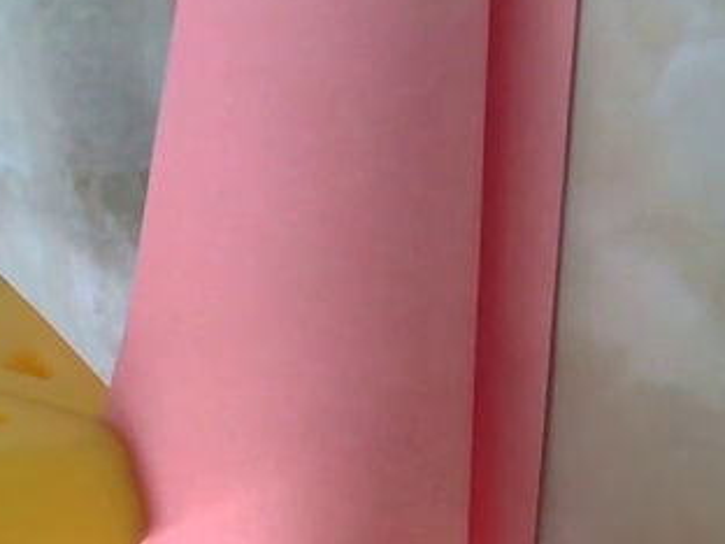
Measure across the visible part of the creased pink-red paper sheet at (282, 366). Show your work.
Physical span ≈ 4.2 cm
Edges: (121, 354), (545, 386)
Span in the image = √((545 - 121)² + (386 - 354)²) = 425 px
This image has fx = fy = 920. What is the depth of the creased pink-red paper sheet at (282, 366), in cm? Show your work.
Depth = focal length × physical span / span in the image = 920 × 4.2 / 425 = 9.1 cm
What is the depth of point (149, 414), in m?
0.092
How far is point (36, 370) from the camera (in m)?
0.098
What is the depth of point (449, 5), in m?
0.075
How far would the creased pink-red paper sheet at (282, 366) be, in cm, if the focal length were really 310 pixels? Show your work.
Depth = focal length × physical span / span in the image = 310 × 4.2 / 425 = 3.1 cm
